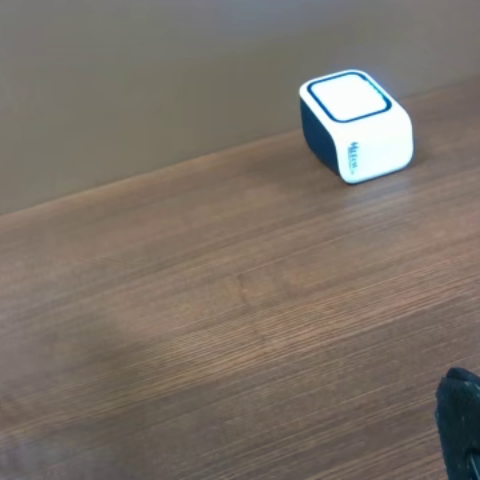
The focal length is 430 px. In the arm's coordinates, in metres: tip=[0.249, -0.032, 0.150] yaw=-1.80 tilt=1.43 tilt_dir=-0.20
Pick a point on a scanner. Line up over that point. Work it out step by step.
Scanner: pixel (356, 126)
Going straight down, the gripper lands: below the picture
Gap right in the picture ≈ 0.126 m
Gap up in the picture ≈ 0.380 m
Picture right, in the arm's axes = (cos(yaw), sin(yaw)) = (cos(-1.80), sin(-1.80)) = (-0.227, -0.974)
Picture up, in the arm's axes = (-sin(yaw), cos(yaw)) = (0.974, -0.227)
Move = gap right * picture right + gap up * picture up = 0.126 * (-0.227, -0.974) + 0.380 * (0.974, -0.227) = (0.342, -0.209) m
Goal = tip + move = (0.249, -0.032) + (0.342, -0.209) = (0.591, -0.241) m
Length of the move = sqrt(0.342^2 + (-0.209)^2) = 0.401 m
Lined up before the move (within 0.02 m)? 0.401 >= 0.02, so no
